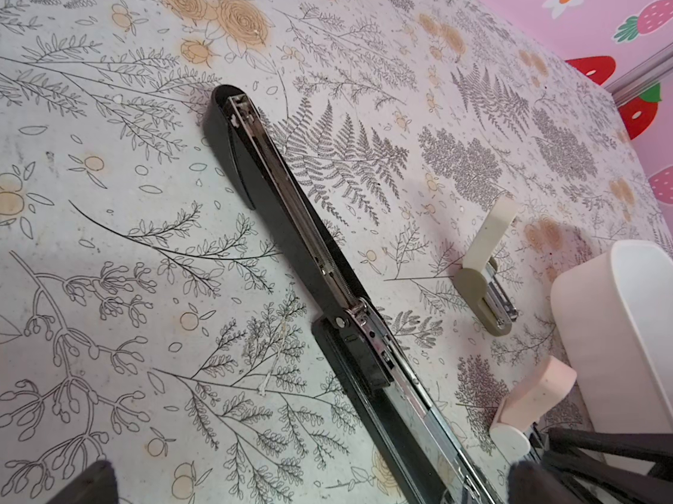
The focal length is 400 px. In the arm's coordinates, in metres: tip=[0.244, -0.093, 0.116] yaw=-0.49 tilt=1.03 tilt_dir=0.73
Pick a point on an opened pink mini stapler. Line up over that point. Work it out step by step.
Opened pink mini stapler: pixel (535, 392)
Going straight down, the gripper lands at: (189, 479)
Offset right in the image ≈ 0.195 m
Offset up in the image ≈ 0.043 m
Image right, in the arm's axes = (cos(yaw), sin(yaw)) = (cos(-0.49), sin(-0.49)) = (0.882, -0.471)
Image up, in the arm's axes = (-sin(yaw), cos(yaw)) = (0.471, 0.882)
Move = offset right · image right + offset up · image up = 0.195 · (0.882, -0.471) + 0.043 · (0.471, 0.882) = (0.192, -0.054) m
Target = tip + move = (0.244, -0.093) + (0.192, -0.054) = (0.436, -0.147) m
Length of the move = √(0.192² + (-0.054)²) = 0.199 m
Already lined up (within 0.02 m)? 0.199 ≥ 0.02, so no
